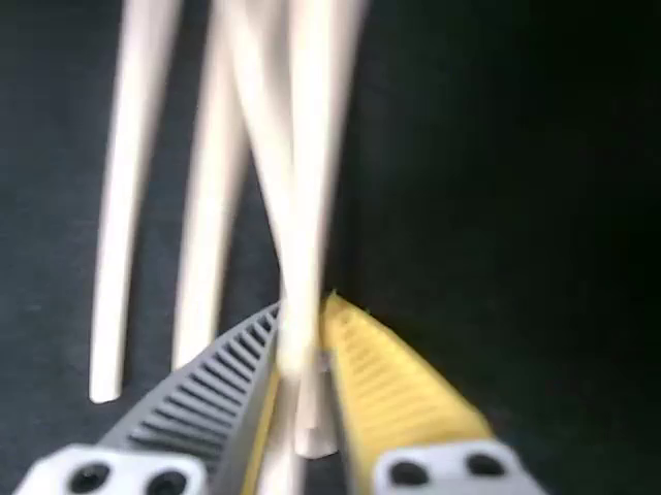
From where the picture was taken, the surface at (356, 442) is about 3 inches away.
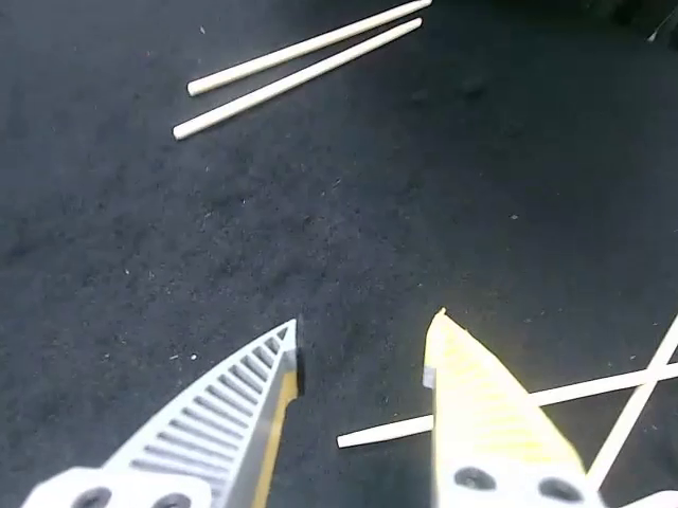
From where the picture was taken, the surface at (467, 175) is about 11 inches away.
